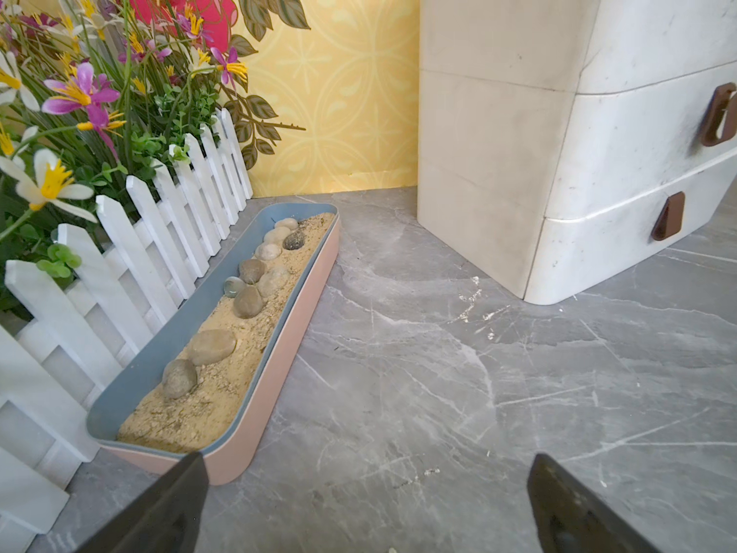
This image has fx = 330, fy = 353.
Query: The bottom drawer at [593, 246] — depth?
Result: 26.2 cm.
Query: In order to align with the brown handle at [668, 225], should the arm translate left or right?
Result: Right.
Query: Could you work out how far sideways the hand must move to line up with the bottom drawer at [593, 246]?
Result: Right by 18.4 cm.
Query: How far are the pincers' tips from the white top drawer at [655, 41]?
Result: 25.8 cm.
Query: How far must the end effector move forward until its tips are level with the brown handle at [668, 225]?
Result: 21.4 cm.
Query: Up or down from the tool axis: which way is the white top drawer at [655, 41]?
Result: Up.
